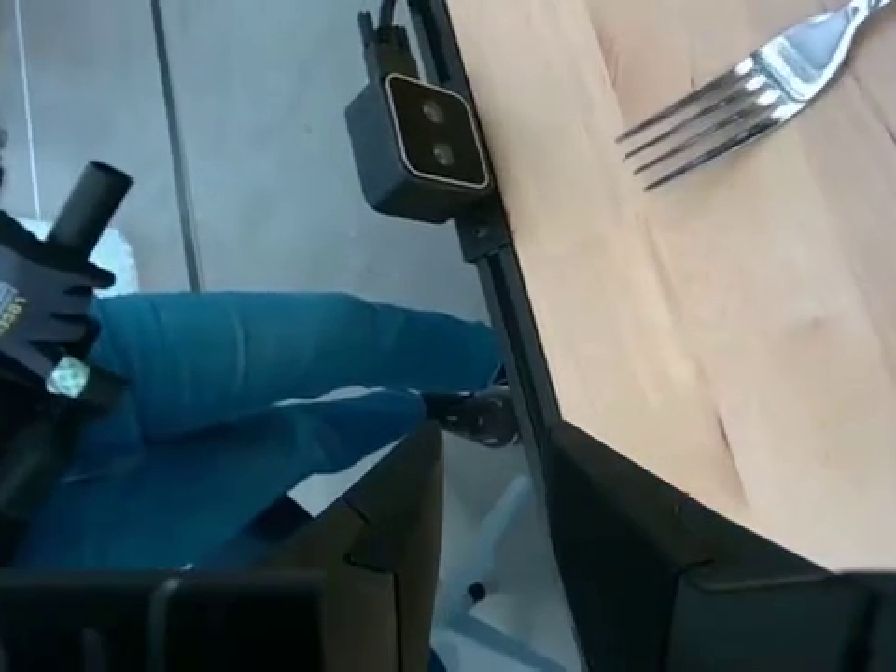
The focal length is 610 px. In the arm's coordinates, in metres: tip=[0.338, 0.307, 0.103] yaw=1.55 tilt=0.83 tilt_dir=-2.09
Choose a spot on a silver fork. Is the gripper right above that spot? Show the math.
Silver fork: pixel (764, 92)
Going straight down, the gripper lands at: (715, 400)
Error right in the picture ≈ 0.014 m
Error up in the picture ≈ 0.091 m
Picture right, in the arm's axes = (cos(yaw), sin(yaw)) = (cos(1.55), sin(1.55)) = (0.021, 1.000)
Picture up, in the arm's axes = (-sin(yaw), cos(yaw)) = (-1.000, 0.021)
Move = error right × picture right + error up × picture up = 0.014 × (0.021, 1.000) + 0.091 × (-1.000, 0.021) = (-0.091, 0.016) m
Goal = tip + move = (0.338, 0.307) + (-0.091, 0.016) = (0.247, 0.323) m
Length of the move = √((-0.091)² + 0.016²) = 0.092 m
Lined up (within 0.02 m)? 0.092 ≥ 0.02, so no
